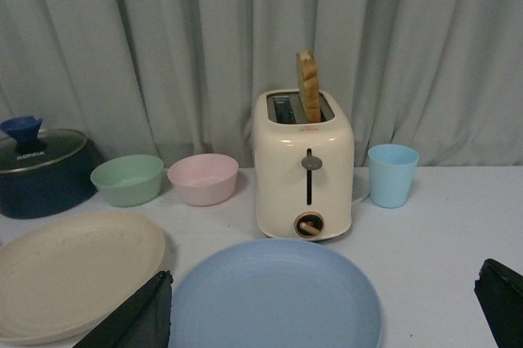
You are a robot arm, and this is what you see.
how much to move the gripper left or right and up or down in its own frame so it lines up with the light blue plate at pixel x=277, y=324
1 cm left, 26 cm down

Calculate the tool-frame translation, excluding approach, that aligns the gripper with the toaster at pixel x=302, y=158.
2 cm right, 13 cm down

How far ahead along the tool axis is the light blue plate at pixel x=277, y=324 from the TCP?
around 20 cm

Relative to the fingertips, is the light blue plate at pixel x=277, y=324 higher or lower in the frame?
lower

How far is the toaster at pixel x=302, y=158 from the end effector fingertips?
around 36 cm

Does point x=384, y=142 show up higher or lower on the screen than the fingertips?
higher

